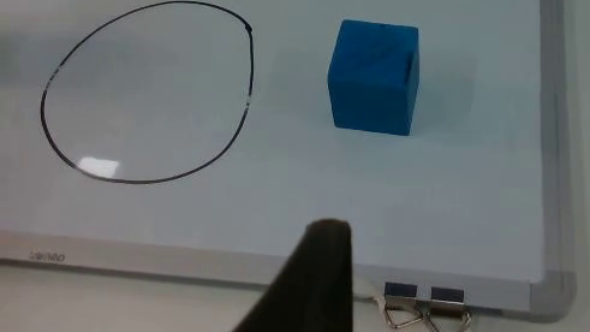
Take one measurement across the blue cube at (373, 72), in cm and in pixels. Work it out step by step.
Real size: about 6.9 cm
Edge pixels: (366, 130), (380, 22)
Size in the image = sqrt((380 - 366)^2 + (130 - 22)^2) = 109 px
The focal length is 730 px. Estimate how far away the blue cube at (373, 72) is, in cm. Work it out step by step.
Distance = focal length * real size / size in the image = 730 * 6.9 / 109 = 46.2 cm
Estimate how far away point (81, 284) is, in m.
0.419
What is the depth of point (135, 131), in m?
0.481
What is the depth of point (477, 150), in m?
0.457
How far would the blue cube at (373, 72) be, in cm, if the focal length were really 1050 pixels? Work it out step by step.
Distance = focal length * real size / size in the image = 1050 * 6.9 / 109 = 66.5 cm
